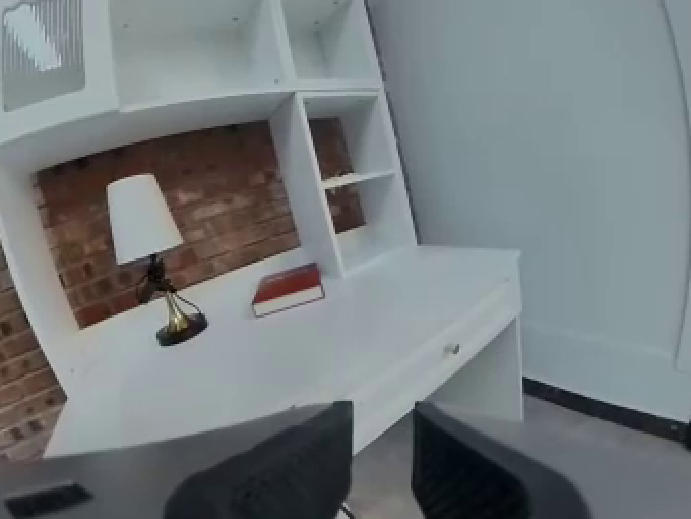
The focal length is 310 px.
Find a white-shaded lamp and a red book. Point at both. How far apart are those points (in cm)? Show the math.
White-shaded lamp: pixel (145, 231), depth: about 56.3 cm
Red book: pixel (289, 287), depth: about 74.5 cm
Difference in the image plane: about 30.8 cm
Depth difference = 74.5 - 56.3 = 18.2 cm
Distance = sqrt(difference in the image plane^2 + depth difference^2) = sqrt(30.8^2 + 18.2^2) = 35.8 cm
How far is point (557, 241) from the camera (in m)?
0.917
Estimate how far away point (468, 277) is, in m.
0.679
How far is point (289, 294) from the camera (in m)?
0.702
